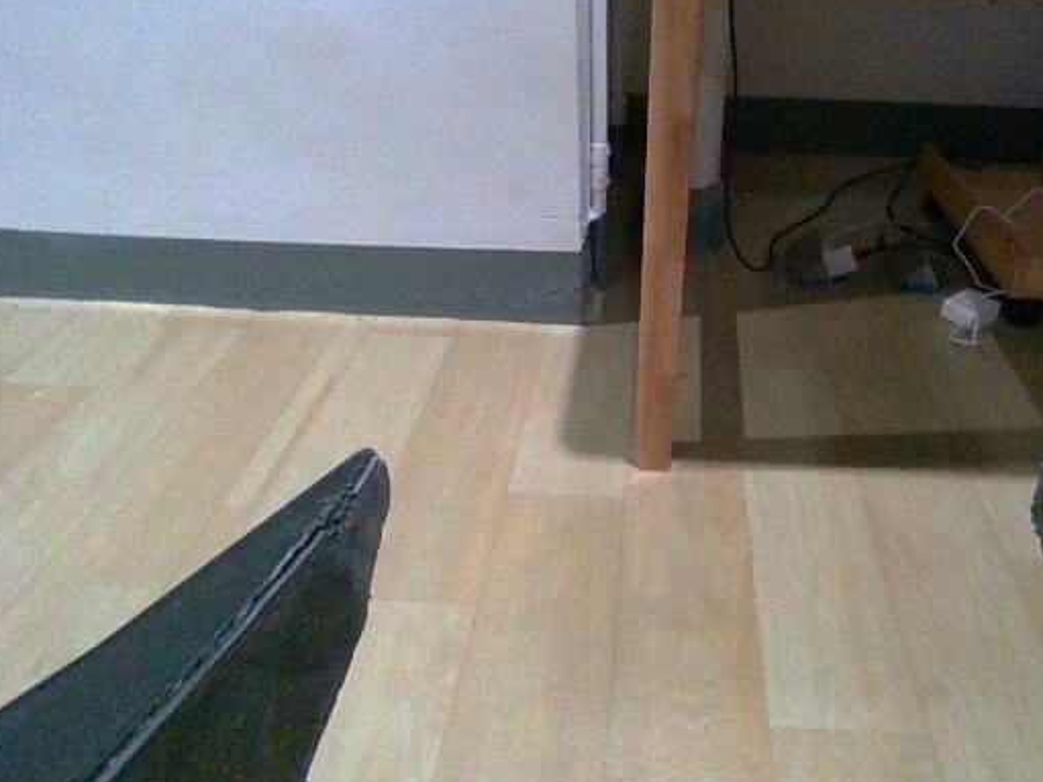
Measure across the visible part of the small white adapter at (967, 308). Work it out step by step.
True size ~ 7.0 cm
Opposite edges: (946, 299), (995, 321)
Apparent size = sqrt((995 - 946)**2 + (321 - 299)**2) = 54 px
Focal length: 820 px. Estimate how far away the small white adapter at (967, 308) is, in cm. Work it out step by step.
Depth = focal length * true size / apparent size = 820 * 7.0 / 54 = 106.3 cm
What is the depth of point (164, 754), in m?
0.06
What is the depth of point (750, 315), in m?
1.13
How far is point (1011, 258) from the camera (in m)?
1.08
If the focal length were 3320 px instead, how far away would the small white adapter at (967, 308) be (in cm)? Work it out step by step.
Depth = focal length * true size / apparent size = 3320 * 7.0 / 54 = 430.4 cm
